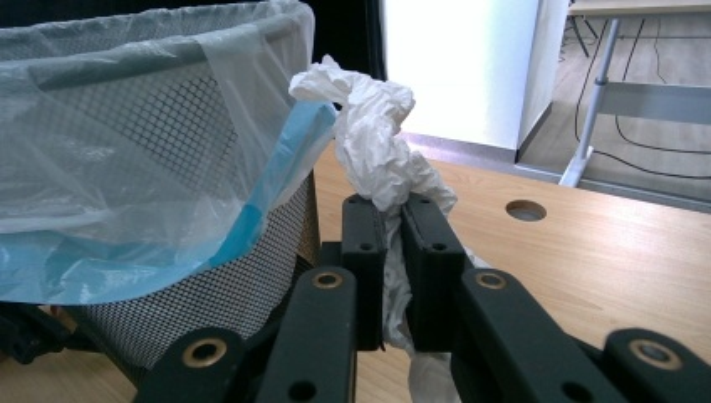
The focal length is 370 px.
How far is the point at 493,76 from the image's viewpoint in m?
1.642

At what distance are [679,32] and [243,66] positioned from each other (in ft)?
12.746

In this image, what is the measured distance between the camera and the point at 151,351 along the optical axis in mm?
249

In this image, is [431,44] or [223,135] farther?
[431,44]

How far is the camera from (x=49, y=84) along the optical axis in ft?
0.420

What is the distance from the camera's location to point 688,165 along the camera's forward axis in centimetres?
162.8

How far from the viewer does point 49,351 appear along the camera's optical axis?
0.311m

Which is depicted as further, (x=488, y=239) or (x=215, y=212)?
(x=488, y=239)

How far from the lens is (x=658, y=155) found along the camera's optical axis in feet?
5.653

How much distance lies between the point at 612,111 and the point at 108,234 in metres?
1.895

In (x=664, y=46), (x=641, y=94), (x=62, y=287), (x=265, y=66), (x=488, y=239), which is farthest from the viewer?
(x=664, y=46)

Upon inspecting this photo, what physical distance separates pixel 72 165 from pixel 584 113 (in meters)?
2.581

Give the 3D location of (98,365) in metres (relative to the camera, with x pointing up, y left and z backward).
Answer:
(-0.154, 0.240, -0.338)

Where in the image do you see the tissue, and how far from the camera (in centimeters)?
(378, 141), 10.6 centimeters

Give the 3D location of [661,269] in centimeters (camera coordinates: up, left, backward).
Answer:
(-7.0, -31.2, -36.8)

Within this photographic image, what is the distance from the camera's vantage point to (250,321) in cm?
30.0

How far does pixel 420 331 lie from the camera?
82mm

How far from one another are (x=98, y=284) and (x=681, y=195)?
1929mm
